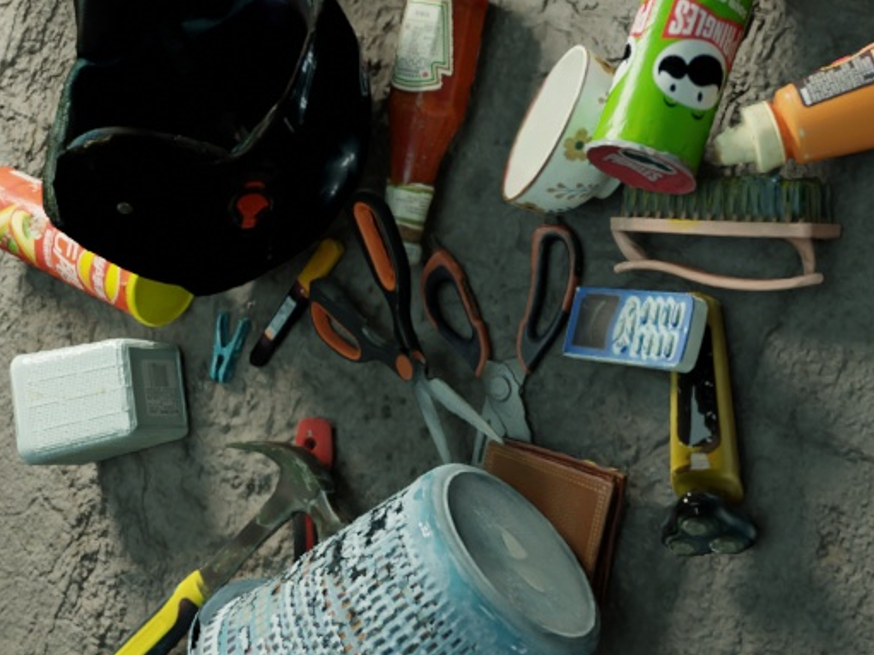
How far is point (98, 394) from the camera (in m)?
1.209
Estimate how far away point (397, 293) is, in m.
1.101
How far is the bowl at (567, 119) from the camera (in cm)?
104.4
